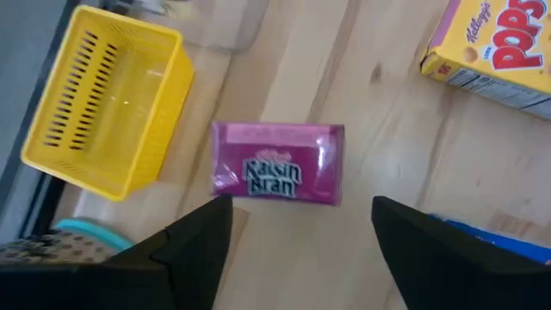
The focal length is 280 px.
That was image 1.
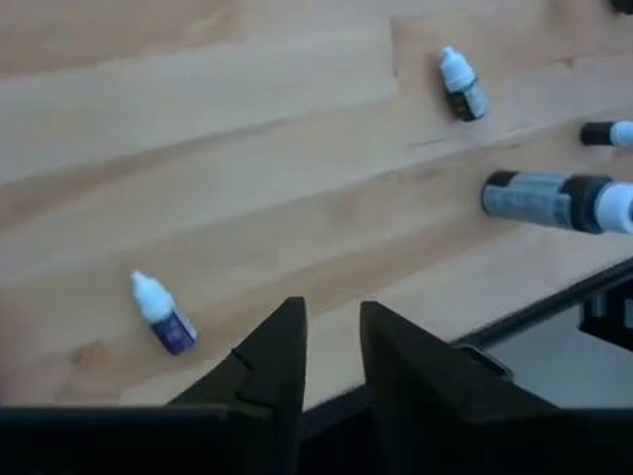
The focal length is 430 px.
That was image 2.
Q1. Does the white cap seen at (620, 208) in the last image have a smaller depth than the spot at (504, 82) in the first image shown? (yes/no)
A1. no

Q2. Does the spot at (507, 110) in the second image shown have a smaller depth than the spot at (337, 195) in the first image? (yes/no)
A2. no

